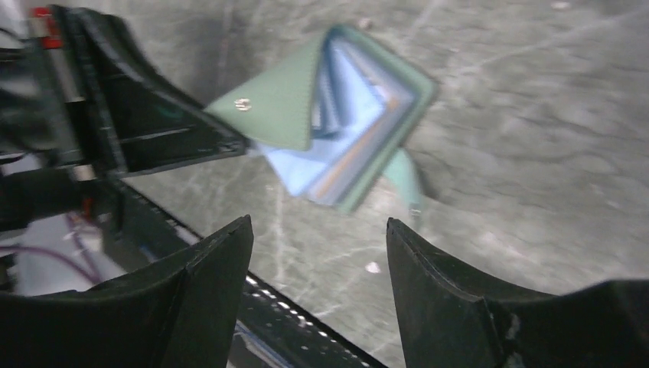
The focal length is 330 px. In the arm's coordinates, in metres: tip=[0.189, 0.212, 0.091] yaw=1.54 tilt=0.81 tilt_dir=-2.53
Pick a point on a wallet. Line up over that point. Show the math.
Wallet: pixel (327, 111)
Where the gripper would land: (389, 185)
Error right in the image ~ -0.028 m
Error up in the image ~ 0.046 m
Image right, in the arm's axes = (cos(yaw), sin(yaw)) = (cos(1.54), sin(1.54)) = (0.031, 1.000)
Image up, in the arm's axes = (-sin(yaw), cos(yaw)) = (-1.000, 0.031)
Move = error right * image right + error up * image up = -0.028 * (0.031, 1.000) + 0.046 * (-1.000, 0.031) = (-0.047, -0.027) m
Goal = tip + move = (0.189, 0.212) + (-0.047, -0.027) = (0.142, 0.185) m
Distance to move = sqrt((-0.047)**2 + (-0.027)**2) = 0.054 m
Lined up before moving (within 0.02 m)? 0.054 >= 0.02, so no
